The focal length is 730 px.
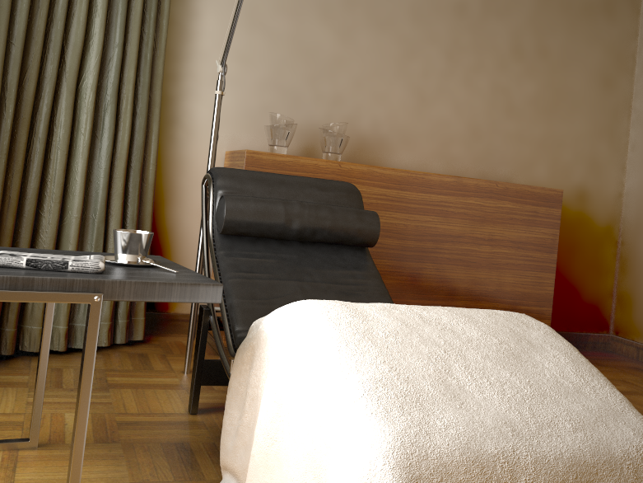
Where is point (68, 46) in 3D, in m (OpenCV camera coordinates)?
(-0.98, -0.75, 2.75)

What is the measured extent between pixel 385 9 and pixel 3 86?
2.05m

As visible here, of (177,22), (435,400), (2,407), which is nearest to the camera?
(435,400)

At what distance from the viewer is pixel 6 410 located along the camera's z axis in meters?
2.22

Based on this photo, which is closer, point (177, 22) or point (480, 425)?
point (480, 425)

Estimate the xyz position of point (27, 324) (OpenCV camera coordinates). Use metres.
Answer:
(-1.12, 0.31, 2.83)

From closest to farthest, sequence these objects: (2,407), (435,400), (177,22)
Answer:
1. (435,400)
2. (2,407)
3. (177,22)

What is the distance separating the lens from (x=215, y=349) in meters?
3.28

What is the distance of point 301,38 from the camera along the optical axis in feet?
11.9

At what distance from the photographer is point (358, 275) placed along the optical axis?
8.09ft

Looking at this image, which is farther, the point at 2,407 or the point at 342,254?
the point at 342,254

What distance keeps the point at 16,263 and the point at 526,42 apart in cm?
335

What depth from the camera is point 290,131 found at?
10.8ft

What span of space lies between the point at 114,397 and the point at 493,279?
1.94m

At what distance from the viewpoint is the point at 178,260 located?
3518mm

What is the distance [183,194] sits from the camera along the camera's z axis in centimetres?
349

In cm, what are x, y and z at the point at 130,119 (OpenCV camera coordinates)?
(-80, -51, 302)

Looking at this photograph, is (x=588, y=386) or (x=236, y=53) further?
(x=236, y=53)

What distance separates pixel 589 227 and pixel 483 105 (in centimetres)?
100

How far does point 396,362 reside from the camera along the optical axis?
1.36m

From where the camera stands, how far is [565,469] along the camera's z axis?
4.06ft

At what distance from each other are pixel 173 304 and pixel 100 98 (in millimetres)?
1088

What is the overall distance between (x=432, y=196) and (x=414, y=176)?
13 cm
